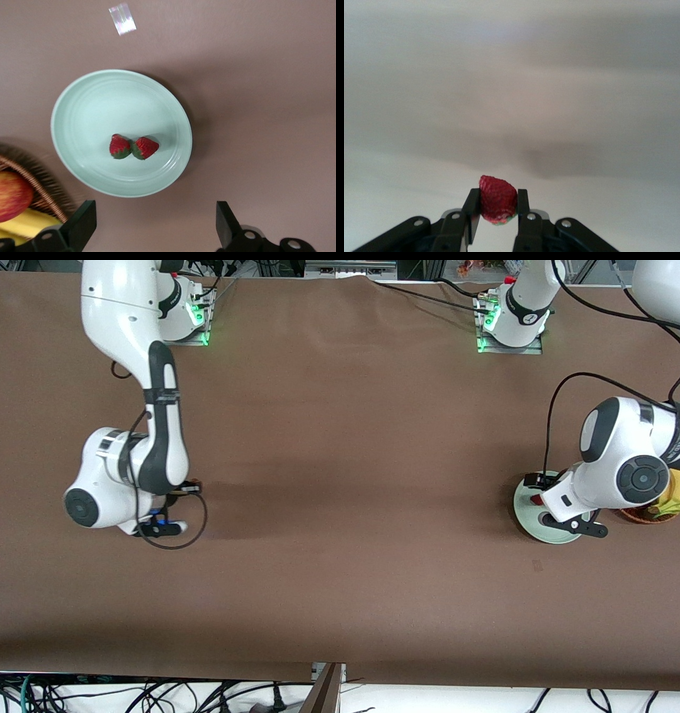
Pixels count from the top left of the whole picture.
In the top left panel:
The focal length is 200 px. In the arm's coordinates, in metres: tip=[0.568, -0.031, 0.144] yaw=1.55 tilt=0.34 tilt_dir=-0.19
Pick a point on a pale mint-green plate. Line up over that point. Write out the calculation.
Pale mint-green plate: at (84, 105)
Spot straight below the gripper: (168, 129)
Gap right in the image ≈ -0.118 m
Gap up in the image ≈ 0.037 m
Image right, in the arm's axes = (cos(yaw), sin(yaw)) = (cos(1.55), sin(1.55)) = (0.021, 1.000)
Image up, in the arm's axes = (-sin(yaw), cos(yaw)) = (-1.000, 0.021)
Move = gap right · image right + gap up · image up = -0.118 · (0.021, 1.000) + 0.037 · (-1.000, 0.021) = (-0.039, -0.117) m
Goal = tip + move = (0.568, -0.031) + (-0.039, -0.117) = (0.529, -0.148) m
Distance to move = √((-0.039)² + (-0.117)²) = 0.123 m
Lined up to begin with (within 0.02 m)? 0.123 ≥ 0.02, so no
